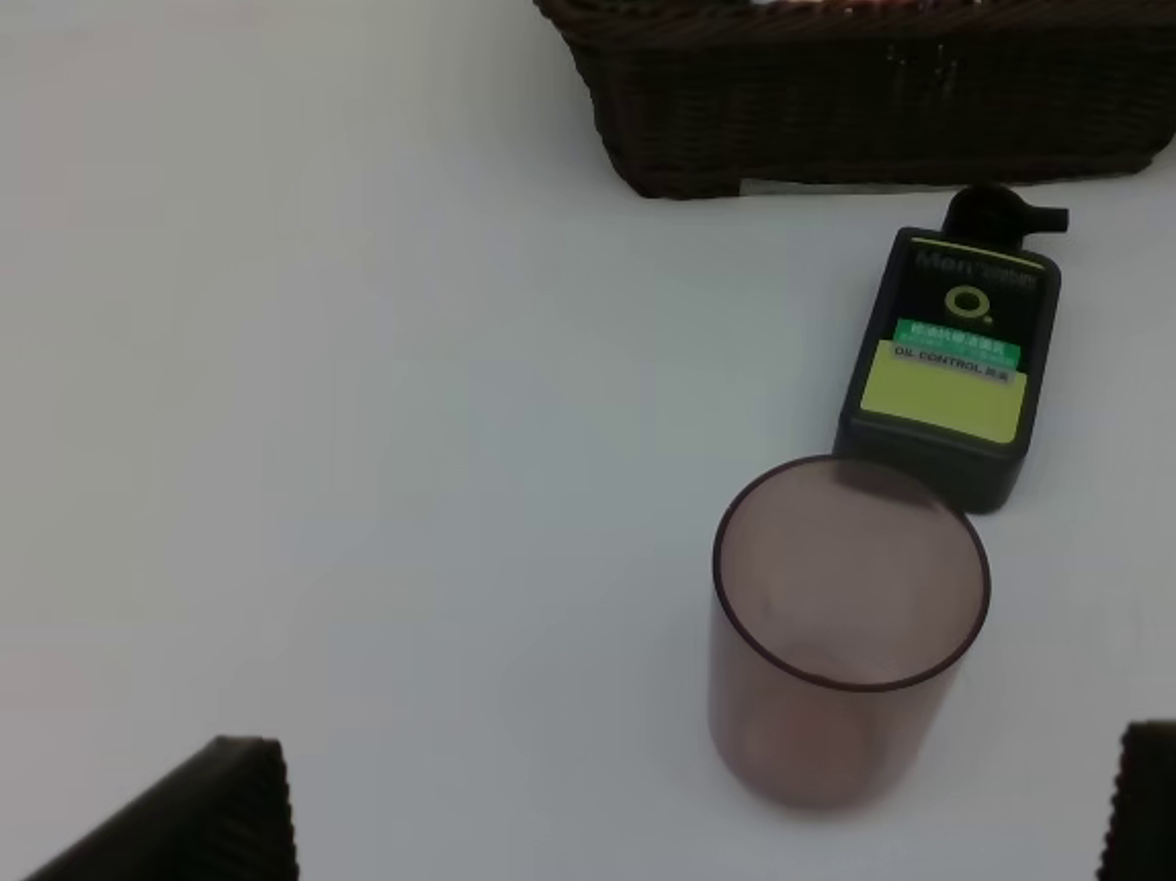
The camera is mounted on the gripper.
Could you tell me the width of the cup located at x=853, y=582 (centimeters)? 6.3
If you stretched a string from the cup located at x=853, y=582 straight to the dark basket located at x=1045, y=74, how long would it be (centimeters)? 24.2
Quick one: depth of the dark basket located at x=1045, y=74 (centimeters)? 48.7
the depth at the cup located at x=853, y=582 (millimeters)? 363
